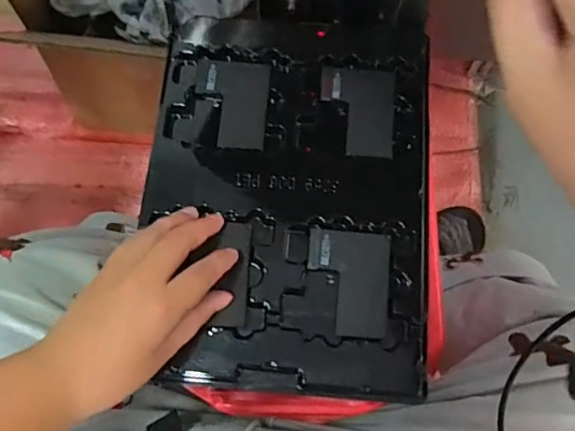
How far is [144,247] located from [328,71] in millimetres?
210

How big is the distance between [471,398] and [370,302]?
0.161m

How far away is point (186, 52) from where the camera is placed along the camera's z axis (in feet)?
1.450

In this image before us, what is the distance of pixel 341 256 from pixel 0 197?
0.985 meters

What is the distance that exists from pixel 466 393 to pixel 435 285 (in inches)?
4.62

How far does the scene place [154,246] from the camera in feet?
1.105

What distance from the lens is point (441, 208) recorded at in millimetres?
826

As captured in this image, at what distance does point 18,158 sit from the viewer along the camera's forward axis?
111.5cm

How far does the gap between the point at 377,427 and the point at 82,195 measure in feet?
2.672

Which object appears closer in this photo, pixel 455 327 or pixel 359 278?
pixel 359 278

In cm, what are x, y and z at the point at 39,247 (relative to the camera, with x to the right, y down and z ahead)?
(-24.5, 3.1, 52.2)

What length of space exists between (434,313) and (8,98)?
0.972 metres

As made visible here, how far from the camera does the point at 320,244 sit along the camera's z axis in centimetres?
39.2

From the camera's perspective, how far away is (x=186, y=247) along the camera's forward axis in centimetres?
34.4

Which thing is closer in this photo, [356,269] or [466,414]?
[356,269]

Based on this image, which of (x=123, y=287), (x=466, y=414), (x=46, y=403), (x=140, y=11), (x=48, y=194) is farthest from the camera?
(x=48, y=194)

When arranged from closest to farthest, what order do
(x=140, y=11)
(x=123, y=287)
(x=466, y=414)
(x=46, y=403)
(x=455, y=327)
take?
(x=46, y=403), (x=123, y=287), (x=466, y=414), (x=455, y=327), (x=140, y=11)

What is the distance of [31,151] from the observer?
3.634ft

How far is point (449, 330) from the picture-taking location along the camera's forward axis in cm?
63.1

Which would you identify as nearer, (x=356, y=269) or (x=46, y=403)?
(x=46, y=403)

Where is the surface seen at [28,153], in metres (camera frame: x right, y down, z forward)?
(-0.546, -0.130, 1.110)

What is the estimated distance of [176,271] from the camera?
333 mm

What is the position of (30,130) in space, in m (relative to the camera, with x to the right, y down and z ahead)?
(-0.535, -0.178, 1.098)
